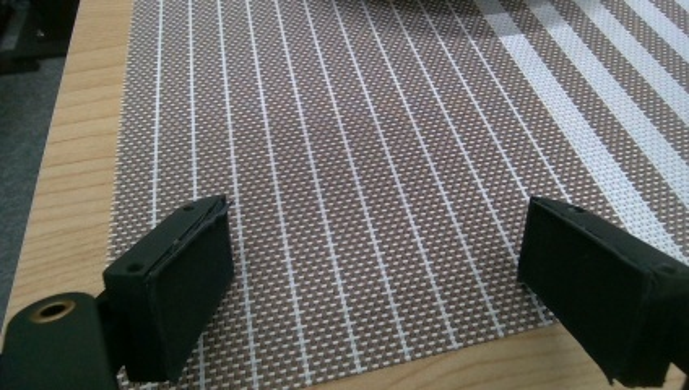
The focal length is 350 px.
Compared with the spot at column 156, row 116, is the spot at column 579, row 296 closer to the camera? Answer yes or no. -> yes
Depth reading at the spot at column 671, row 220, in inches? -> 4.3
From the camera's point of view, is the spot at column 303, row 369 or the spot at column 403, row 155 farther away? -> spot at column 403, row 155
